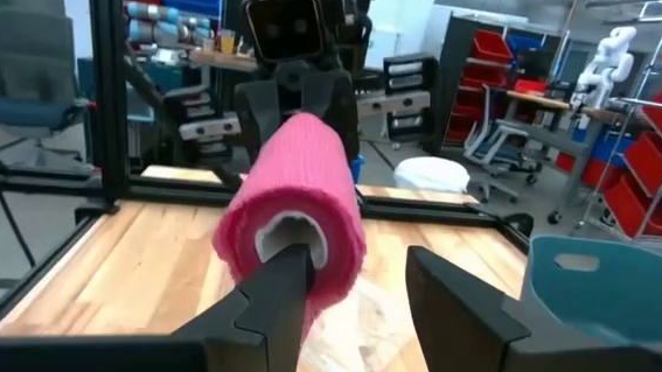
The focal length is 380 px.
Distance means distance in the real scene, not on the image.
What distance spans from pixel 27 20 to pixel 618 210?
13.852 ft

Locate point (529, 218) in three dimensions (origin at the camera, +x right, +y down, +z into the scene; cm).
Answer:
(40.4, 6.7, 77.6)

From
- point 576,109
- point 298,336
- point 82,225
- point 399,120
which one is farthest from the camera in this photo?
point 576,109

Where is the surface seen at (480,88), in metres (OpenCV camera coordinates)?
(1.553, -1.020, 3.992)

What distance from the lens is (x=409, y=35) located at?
4.443 metres

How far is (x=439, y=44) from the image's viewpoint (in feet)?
14.865

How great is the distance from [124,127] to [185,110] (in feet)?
1.363

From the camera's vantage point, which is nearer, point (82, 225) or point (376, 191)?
point (82, 225)

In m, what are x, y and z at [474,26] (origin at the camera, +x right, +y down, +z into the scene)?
(1.521, -1.697, 4.074)

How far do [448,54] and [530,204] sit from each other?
1873 mm

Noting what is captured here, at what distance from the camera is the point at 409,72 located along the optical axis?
0.251 m

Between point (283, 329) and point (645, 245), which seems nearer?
point (283, 329)

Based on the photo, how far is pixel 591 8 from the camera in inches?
168.21

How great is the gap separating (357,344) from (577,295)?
0.300 meters

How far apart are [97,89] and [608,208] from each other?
3.327 metres

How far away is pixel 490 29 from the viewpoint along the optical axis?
4.203 m

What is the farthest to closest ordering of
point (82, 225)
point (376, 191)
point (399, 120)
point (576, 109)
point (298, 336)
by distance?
point (576, 109) → point (376, 191) → point (82, 225) → point (399, 120) → point (298, 336)

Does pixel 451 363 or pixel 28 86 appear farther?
pixel 28 86

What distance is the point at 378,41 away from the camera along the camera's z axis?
14.505 ft

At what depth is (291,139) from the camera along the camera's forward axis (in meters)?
0.133

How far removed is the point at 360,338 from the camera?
0.418 metres

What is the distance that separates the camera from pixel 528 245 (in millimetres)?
682

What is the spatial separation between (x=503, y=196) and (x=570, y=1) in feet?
8.845
